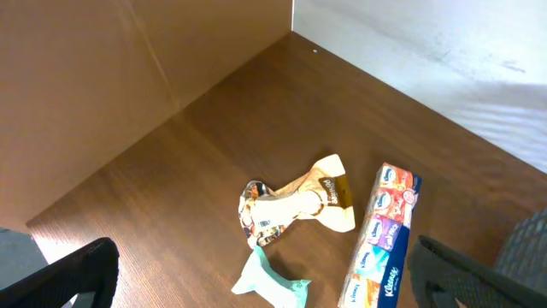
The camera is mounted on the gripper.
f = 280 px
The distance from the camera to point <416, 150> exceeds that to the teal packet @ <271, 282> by 7 inches.
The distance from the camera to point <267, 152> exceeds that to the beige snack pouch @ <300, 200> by 4 inches.
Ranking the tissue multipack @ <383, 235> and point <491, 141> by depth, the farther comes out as point <491, 141>.
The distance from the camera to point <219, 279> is 19 inches.
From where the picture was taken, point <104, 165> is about 24 inches away.
